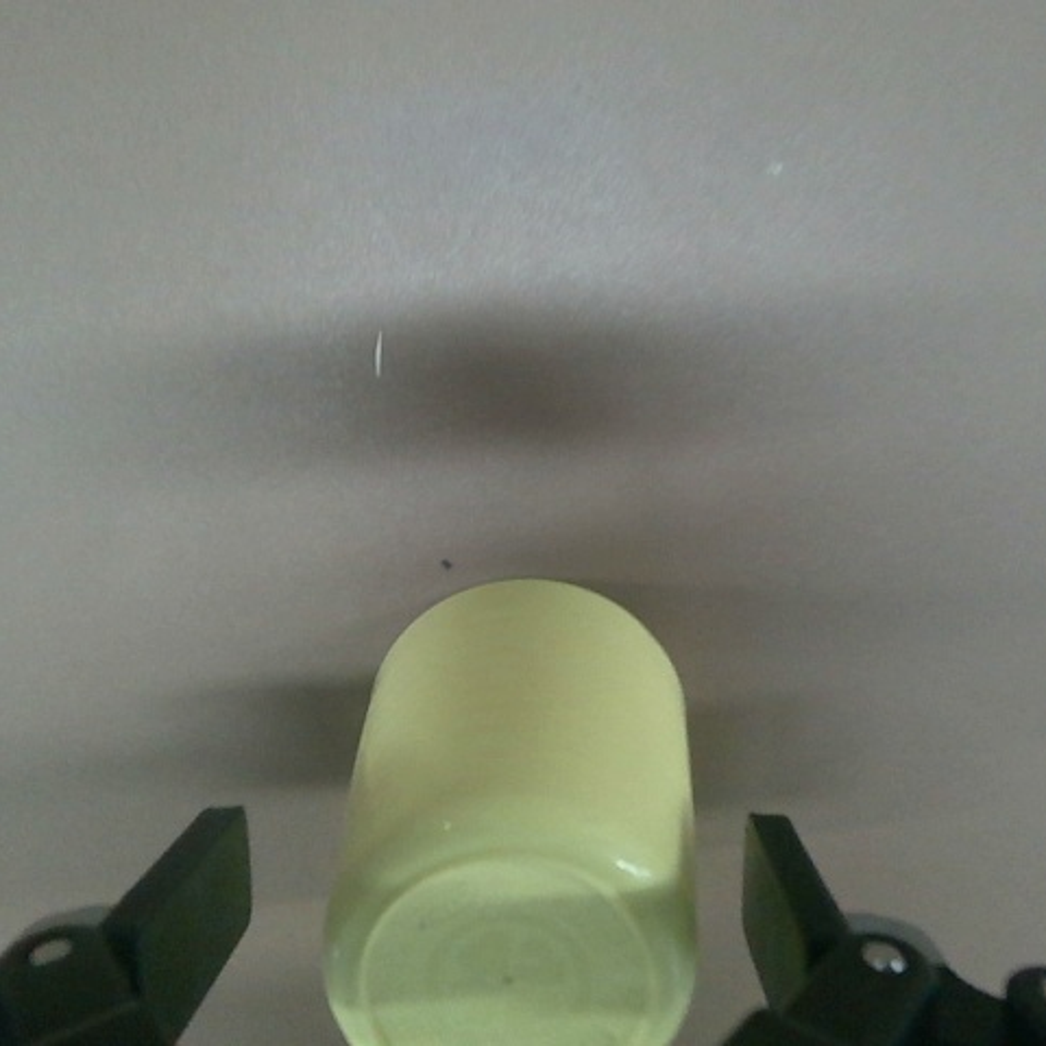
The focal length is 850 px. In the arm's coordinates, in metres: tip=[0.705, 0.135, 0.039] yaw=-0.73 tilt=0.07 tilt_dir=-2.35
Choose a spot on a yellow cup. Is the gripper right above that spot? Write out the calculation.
Yellow cup: at (508, 905)
Where the gripper would land: (505, 833)
Error right in the picture ≈ 0.003 m
Error up in the picture ≈ 0.016 m (measured parallel to the ground, though from here the point appears below the landing spot)
Picture right, in the arm's axes = (cos(yaw), sin(yaw)) = (cos(-0.73), sin(-0.73)) = (0.745, -0.667)
Picture up, in the arm's axes = (-sin(yaw), cos(yaw)) = (0.667, 0.745)
Move = error right × picture right + error up × picture up = 0.003 × (0.745, -0.667) + 0.016 × (0.667, 0.745) = (0.013, 0.010) m
New position = tip + move = (0.705, 0.135) + (0.013, 0.010) = (0.718, 0.145) m
Length of the move = √(0.013² + 0.010²) = 0.016 m
Lined up (within 0.02 m)? 0.016 < 0.02, so yes
